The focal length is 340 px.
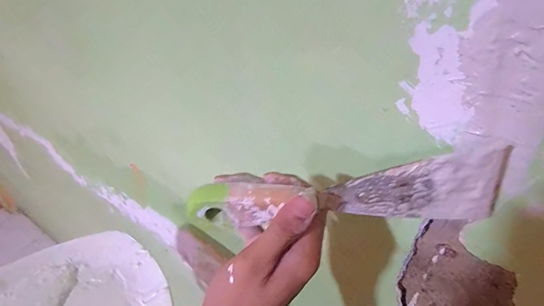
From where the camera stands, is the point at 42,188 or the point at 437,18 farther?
the point at 42,188

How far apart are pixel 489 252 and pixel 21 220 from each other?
2.547 m

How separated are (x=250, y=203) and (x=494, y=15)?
0.576 ft

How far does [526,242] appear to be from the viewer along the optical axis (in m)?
0.244

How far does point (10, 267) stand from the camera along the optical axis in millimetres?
423

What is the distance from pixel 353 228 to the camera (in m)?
0.499

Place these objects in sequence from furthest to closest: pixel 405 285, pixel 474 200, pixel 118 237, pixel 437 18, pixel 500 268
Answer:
pixel 118 237, pixel 405 285, pixel 500 268, pixel 474 200, pixel 437 18

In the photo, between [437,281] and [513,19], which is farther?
[437,281]

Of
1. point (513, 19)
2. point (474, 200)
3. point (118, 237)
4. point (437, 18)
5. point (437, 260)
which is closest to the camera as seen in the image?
point (513, 19)

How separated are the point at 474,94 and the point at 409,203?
3.14 inches

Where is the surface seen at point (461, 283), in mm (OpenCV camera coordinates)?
(174, 120, 312)

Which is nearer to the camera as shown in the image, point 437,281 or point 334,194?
point 334,194

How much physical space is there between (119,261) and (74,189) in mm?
2072

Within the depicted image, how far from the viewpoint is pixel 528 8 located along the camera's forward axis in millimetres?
171

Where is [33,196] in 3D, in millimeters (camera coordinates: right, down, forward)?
(-1475, 269, 2102)

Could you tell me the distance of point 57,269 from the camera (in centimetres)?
43.5

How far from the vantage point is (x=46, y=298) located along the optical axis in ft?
1.319

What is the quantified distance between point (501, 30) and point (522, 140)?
7.1 cm

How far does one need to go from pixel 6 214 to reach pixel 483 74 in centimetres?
257.6

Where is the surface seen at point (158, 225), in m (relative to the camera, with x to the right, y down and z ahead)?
(-0.227, 0.144, 0.676)

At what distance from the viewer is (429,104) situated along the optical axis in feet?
0.752

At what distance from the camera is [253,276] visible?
20.9cm

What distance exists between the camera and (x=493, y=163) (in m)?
0.205
